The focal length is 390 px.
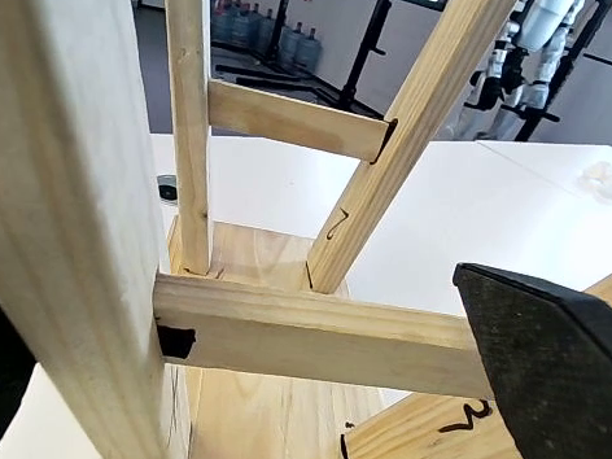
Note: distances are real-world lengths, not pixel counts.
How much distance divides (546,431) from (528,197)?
676mm

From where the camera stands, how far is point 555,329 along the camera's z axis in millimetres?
69

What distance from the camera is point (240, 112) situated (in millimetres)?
213

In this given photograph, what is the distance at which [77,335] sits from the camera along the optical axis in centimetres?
6.6

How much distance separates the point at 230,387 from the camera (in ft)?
0.700

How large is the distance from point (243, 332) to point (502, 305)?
0.176 ft

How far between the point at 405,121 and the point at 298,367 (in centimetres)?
17.2

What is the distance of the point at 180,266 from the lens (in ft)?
0.924

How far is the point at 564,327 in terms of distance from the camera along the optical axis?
6.7 cm

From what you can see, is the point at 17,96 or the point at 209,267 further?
the point at 209,267

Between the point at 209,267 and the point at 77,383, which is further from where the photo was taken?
the point at 209,267

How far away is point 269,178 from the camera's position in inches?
17.61

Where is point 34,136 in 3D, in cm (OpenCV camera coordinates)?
(-4.0, -1.4, 5.6)

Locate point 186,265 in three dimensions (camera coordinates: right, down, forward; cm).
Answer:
(-8.8, 2.6, 28.0)

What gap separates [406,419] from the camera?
0.176 metres

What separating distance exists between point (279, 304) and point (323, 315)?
0.40 inches

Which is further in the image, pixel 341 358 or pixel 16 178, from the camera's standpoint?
pixel 341 358

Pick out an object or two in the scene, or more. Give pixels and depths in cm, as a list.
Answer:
- low wooden crossbar [314, 333]: 8.5 cm
